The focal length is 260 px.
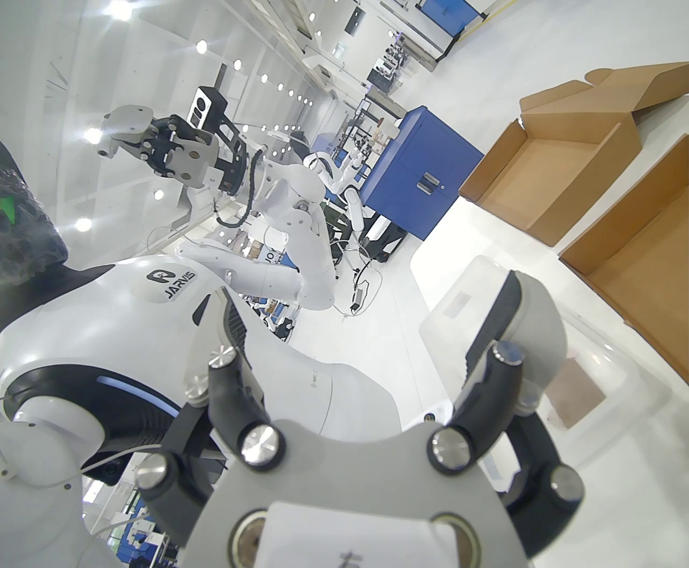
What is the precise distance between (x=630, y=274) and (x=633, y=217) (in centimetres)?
7.6

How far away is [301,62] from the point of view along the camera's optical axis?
5.03 m

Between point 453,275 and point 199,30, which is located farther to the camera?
point 199,30

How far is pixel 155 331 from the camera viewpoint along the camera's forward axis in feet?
1.01

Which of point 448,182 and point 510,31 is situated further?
point 510,31

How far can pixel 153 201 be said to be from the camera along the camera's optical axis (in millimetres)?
3821

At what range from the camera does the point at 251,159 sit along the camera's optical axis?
36.3 centimetres

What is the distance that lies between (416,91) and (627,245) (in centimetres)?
556.3

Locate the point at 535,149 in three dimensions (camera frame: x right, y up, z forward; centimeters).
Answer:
(43.5, 28.5, 61.1)

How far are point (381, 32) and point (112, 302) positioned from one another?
6501 millimetres

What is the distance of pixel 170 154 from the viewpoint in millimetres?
311

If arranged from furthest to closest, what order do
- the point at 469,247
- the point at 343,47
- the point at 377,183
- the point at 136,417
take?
the point at 343,47 → the point at 377,183 → the point at 469,247 → the point at 136,417

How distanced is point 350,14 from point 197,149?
641.7cm

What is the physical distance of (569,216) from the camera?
1.413 feet

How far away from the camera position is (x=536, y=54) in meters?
2.20

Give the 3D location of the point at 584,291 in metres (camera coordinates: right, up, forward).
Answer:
(0.343, -0.035, 0.377)

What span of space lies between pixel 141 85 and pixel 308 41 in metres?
3.65

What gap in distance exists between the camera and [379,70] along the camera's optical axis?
495.7 centimetres

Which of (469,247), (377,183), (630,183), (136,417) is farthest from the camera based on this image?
(377,183)

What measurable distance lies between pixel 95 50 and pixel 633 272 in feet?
12.78

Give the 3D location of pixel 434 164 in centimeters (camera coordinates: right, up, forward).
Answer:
(43.0, 55.7, 138.2)

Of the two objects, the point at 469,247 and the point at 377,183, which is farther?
the point at 377,183

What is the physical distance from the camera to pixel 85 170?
259.4cm
